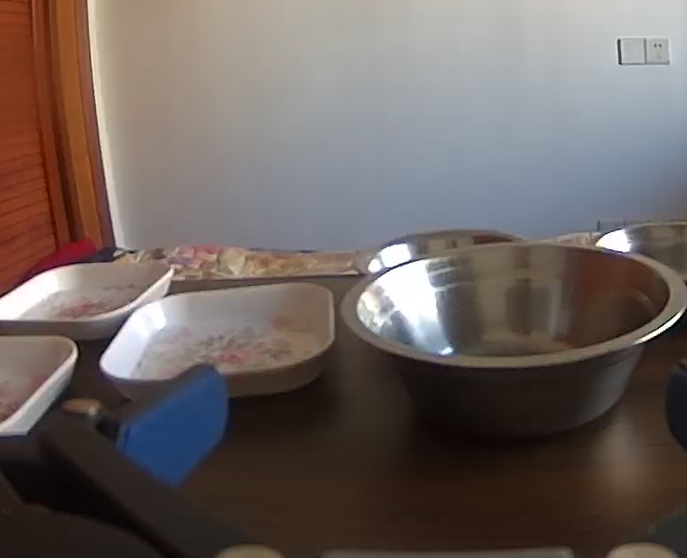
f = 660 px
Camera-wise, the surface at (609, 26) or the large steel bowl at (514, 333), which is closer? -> large steel bowl at (514, 333)
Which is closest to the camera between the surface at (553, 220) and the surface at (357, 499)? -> surface at (357, 499)
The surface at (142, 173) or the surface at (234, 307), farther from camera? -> surface at (142, 173)
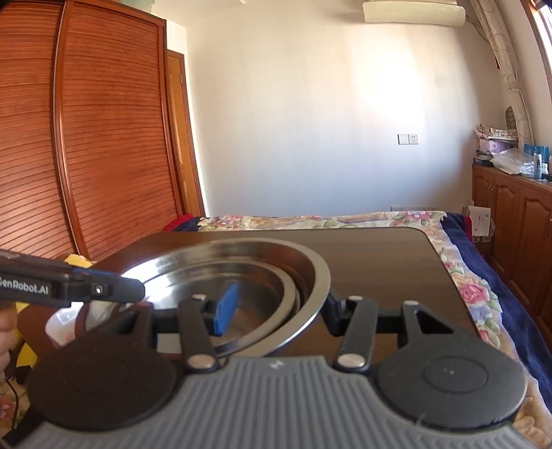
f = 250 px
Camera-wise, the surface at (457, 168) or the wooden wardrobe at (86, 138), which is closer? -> wooden wardrobe at (86, 138)
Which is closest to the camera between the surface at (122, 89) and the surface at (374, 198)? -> surface at (122, 89)
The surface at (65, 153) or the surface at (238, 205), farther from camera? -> surface at (238, 205)
